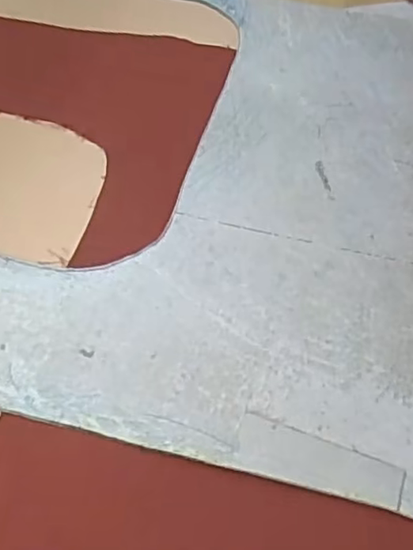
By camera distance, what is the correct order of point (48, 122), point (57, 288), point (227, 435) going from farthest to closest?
point (48, 122) > point (57, 288) > point (227, 435)

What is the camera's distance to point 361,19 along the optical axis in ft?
1.564

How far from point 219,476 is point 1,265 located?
20.2 centimetres

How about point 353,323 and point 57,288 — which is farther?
point 57,288

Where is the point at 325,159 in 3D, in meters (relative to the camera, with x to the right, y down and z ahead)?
(0.090, -0.087, 0.424)

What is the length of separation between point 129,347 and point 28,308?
73mm

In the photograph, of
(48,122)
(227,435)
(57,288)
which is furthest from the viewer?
(48,122)

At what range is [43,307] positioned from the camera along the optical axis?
0.404 metres

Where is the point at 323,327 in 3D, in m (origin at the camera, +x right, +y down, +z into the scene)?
(0.076, 0.033, 0.371)

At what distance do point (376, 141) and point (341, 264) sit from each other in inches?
4.25

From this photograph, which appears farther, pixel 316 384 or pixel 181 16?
pixel 181 16

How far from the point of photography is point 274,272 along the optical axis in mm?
393

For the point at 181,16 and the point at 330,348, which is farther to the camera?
the point at 181,16

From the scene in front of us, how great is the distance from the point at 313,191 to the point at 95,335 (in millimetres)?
177

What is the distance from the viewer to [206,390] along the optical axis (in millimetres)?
365

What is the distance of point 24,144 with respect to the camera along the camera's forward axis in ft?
1.595

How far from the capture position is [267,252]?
40.0 cm

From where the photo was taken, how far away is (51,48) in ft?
1.649

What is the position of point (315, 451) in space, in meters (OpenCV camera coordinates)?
(0.063, 0.100, 0.340)

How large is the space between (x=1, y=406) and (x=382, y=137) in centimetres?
31.5

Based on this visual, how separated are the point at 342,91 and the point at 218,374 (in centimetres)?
24.5

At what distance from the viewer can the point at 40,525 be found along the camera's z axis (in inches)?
13.85

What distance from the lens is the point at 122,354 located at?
383 mm
